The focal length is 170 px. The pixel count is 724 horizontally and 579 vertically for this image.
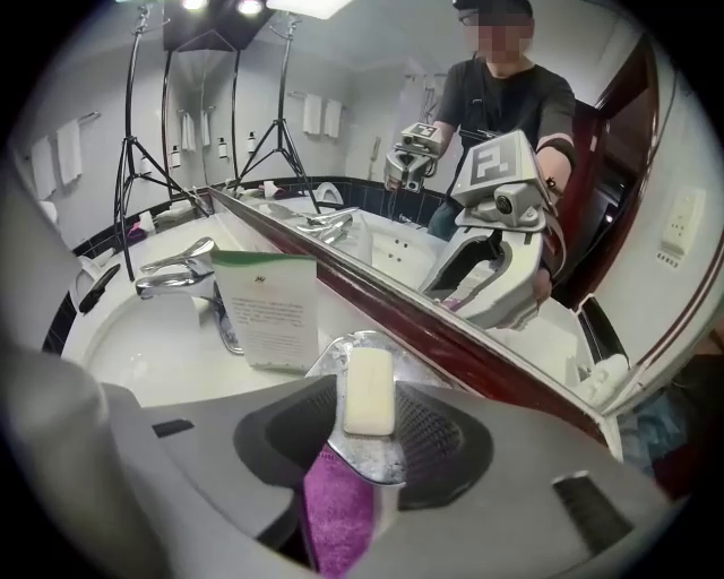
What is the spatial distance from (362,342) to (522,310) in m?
0.140

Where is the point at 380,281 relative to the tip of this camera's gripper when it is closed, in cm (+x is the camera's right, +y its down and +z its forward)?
(1.9, -6.2, 1.7)

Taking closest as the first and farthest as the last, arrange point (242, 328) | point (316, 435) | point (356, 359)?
point (316, 435) < point (356, 359) < point (242, 328)

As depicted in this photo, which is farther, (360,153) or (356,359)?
(360,153)

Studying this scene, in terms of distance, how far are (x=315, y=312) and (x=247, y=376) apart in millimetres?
136

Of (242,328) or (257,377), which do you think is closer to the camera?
(242,328)

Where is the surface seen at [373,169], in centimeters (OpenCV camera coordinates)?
(10.0, -125.4, 149.4)

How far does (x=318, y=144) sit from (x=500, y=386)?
1978 millimetres

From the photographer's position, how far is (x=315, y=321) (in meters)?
0.145

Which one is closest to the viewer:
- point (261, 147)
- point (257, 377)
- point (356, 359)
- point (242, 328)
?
point (356, 359)

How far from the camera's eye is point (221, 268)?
11.6 centimetres

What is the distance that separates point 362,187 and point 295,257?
192.4 cm

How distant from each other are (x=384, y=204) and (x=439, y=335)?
1.816m

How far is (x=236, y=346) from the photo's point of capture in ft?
0.648

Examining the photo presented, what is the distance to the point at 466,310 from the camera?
0.126m

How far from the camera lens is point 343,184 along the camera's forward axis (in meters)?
1.727

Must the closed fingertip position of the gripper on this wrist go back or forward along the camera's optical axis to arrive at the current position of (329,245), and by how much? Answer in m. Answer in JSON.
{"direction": "forward", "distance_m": 0.050}

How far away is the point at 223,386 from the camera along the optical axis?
156 millimetres

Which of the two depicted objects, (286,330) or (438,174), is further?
(438,174)

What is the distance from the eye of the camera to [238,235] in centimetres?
38.5

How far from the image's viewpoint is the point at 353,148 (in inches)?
58.09

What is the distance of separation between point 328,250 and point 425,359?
0.121 metres

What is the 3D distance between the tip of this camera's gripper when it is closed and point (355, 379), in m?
0.012

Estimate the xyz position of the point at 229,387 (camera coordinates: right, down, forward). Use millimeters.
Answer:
(-161, 113, 157)

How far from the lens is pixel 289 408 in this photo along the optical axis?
6.6 cm

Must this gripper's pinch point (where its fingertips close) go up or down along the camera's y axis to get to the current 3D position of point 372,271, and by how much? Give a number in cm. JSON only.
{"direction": "up", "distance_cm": 6.9}

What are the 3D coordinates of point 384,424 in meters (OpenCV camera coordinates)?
(0.014, 0.091, 0.100)
